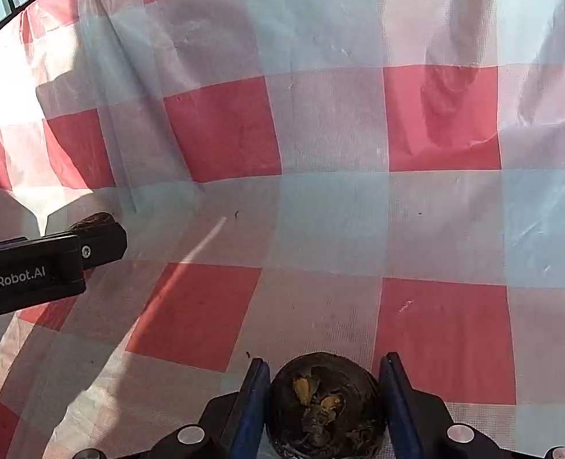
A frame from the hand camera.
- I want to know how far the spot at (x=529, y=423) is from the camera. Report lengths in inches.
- 3.5 in.
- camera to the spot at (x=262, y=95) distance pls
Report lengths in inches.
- 6.6 in.
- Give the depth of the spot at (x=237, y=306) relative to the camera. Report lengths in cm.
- 15.5 cm.
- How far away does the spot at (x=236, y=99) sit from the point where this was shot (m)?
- 0.172 m.
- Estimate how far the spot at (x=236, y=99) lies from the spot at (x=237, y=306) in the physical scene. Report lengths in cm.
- 10.2 cm.
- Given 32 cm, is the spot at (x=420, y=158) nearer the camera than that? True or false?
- True.
